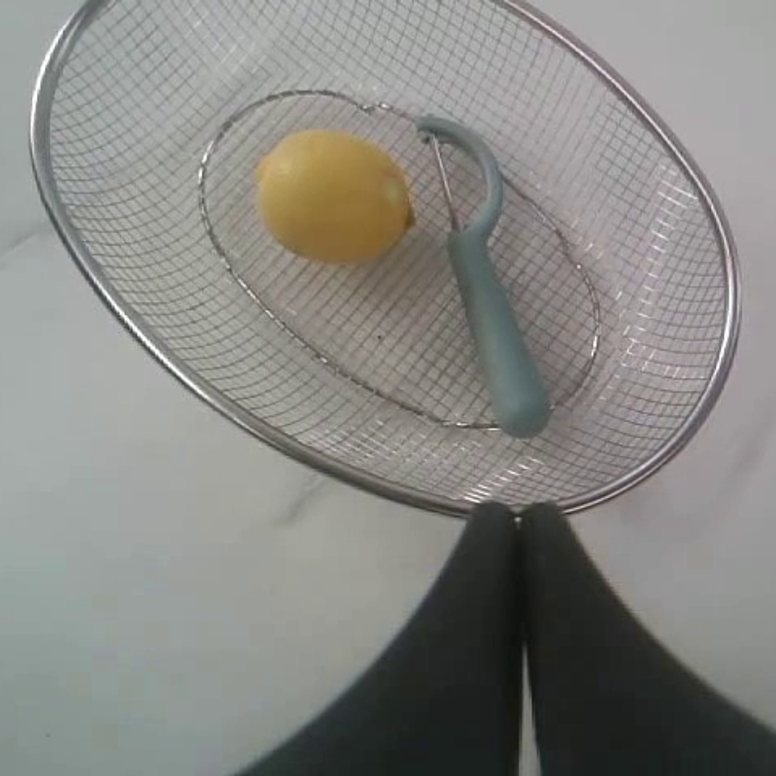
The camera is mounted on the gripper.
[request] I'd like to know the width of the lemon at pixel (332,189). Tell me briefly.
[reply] The real width of the lemon at pixel (332,189) is roughly 2.4 in.
